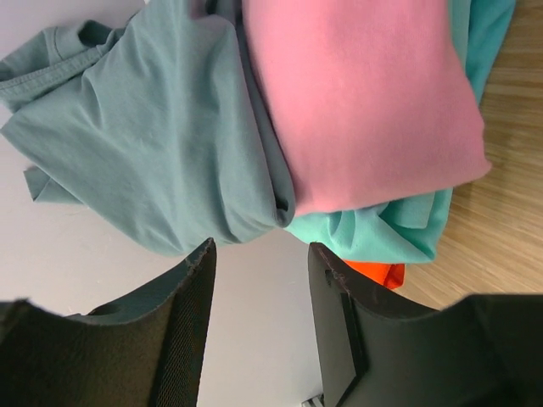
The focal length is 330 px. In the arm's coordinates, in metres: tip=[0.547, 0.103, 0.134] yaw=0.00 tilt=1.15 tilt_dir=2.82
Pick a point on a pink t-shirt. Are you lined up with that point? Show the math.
Pink t-shirt: at (370, 99)
Where the gripper would land if it went straight down: (355, 218)
Offset right in the picture: about 0.008 m
Offset up in the picture: about 0.063 m
Picture right, in the arm's axes = (cos(yaw), sin(yaw)) = (cos(0.00), sin(0.00)) = (1.000, 0.000)
Picture up, in the arm's axes = (-sin(yaw), cos(yaw)) = (0.000, 1.000)
Move = offset right * picture right + offset up * picture up = 0.008 * (1.000, 0.000) + 0.063 * (0.000, 1.000) = (0.008, 0.063) m
Goal = tip + move = (0.547, 0.103) + (0.008, 0.063) = (0.555, 0.166) m
Distance to move = sqrt(0.008^2 + 0.063^2) = 0.064 m
Lined up (within 0.02 m)? 0.064 >= 0.02, so no
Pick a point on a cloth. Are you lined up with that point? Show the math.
Cloth: at (140, 120)
Where the gripper would land if it went straight down: (355, 218)
Offset right in the picture: about -0.141 m
Offset up in the picture: about 0.018 m
Picture right, in the arm's axes = (cos(yaw), sin(yaw)) = (cos(0.00), sin(0.00)) = (1.000, 0.000)
Picture up, in the arm's axes = (-sin(yaw), cos(yaw)) = (0.000, 1.000)
Move = offset right * picture right + offset up * picture up = -0.141 * (1.000, 0.000) + 0.018 * (0.000, 1.000) = (-0.141, 0.018) m
Goal = tip + move = (0.547, 0.103) + (-0.141, 0.018) = (0.406, 0.121) m
Distance to move = sqrt((-0.141)^2 + 0.018^2) = 0.142 m
Lined up (within 0.02 m)? 0.142 >= 0.02, so no
